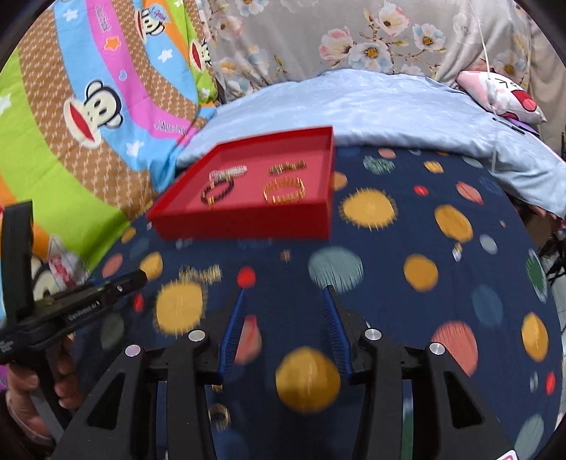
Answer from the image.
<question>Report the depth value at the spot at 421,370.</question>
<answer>5.8 centimeters</answer>
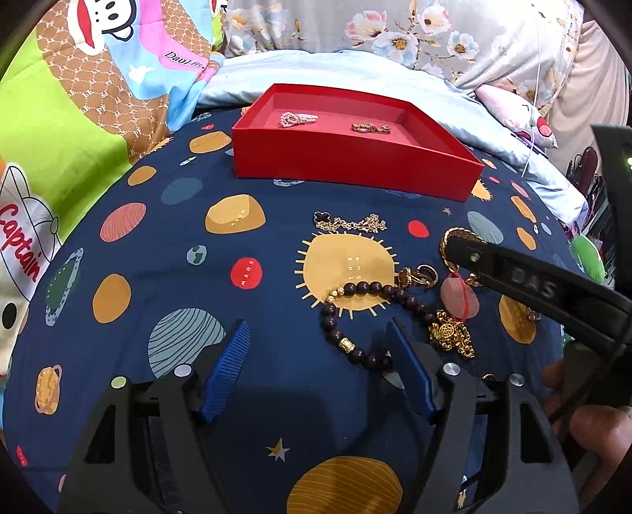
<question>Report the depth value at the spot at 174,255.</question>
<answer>14.4 centimeters</answer>
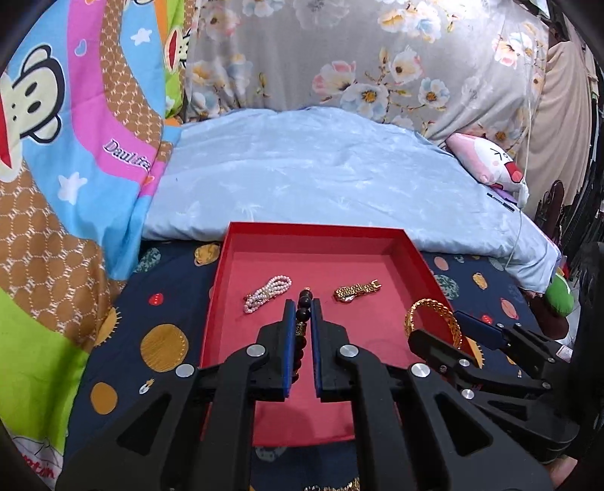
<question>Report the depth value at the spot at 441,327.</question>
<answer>21.3 centimeters</answer>
